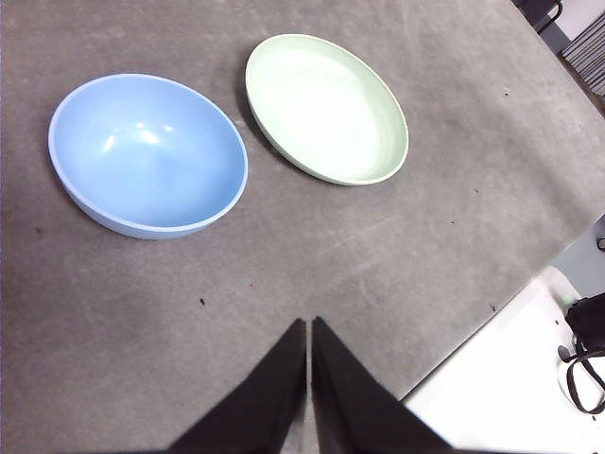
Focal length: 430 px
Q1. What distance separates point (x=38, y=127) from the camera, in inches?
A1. Close to 13.2 inches.

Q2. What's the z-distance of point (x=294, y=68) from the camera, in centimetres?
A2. Roughly 49.9 centimetres from the viewpoint.

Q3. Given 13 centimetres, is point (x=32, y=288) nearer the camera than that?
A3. no

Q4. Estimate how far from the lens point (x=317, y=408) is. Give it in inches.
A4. Around 4.6 inches.

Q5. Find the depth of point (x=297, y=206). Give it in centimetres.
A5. Somewhere near 41.7 centimetres.

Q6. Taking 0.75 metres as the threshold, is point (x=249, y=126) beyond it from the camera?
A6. no

